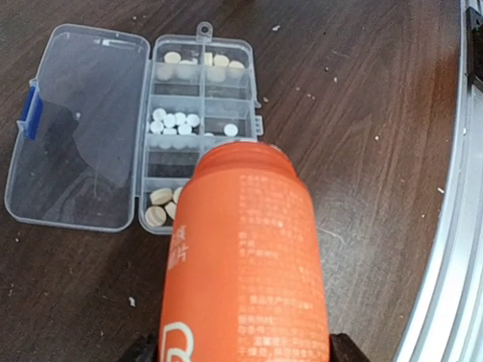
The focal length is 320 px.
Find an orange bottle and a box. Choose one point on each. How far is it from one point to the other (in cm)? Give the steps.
Orange bottle: at (245, 334), depth: about 7.1 cm
Box: at (89, 156), depth: about 17.3 cm
Difference in the image plane: about 10.2 cm
Depth difference = 17.3 - 7.1 = 10.2 cm
Distance = sqrt(difference in the image plane^2 + depth difference^2) = sqrt(10.2^2 + 10.2^2) = 14.4 cm
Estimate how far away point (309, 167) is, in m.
0.200
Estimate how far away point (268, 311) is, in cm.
7.5
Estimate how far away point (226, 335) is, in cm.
7.1
